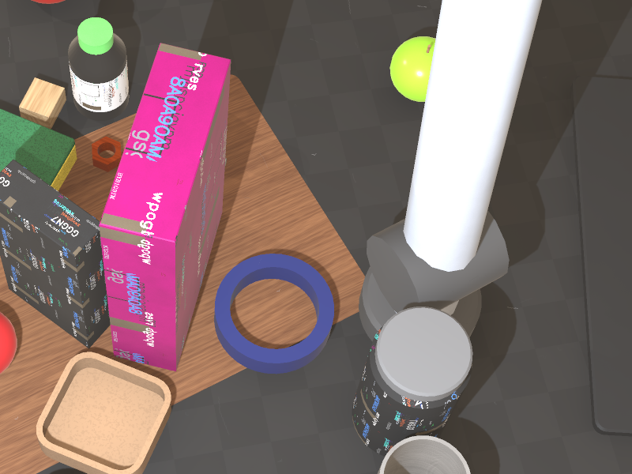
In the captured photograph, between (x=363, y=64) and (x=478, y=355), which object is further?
(x=363, y=64)

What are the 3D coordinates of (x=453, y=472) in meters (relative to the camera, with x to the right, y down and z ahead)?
(0.108, 0.184, 1.084)

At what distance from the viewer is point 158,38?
1319mm

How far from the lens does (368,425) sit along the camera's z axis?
1.115m

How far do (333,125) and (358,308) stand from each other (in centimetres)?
18.7

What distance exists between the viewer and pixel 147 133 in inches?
38.93

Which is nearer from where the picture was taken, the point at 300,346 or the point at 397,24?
the point at 300,346

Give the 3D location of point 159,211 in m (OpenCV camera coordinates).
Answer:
(-0.109, -0.018, 0.961)

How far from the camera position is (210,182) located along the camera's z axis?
42.67 inches

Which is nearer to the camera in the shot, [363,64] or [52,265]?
[52,265]

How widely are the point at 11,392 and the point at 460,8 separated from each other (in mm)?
533

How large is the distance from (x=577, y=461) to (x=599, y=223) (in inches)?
8.82

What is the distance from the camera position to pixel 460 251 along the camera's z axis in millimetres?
1057

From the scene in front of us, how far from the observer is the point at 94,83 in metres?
1.217

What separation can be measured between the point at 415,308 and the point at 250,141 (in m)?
0.298

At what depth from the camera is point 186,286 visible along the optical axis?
108.7 cm

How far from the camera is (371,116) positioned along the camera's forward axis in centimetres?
130.1
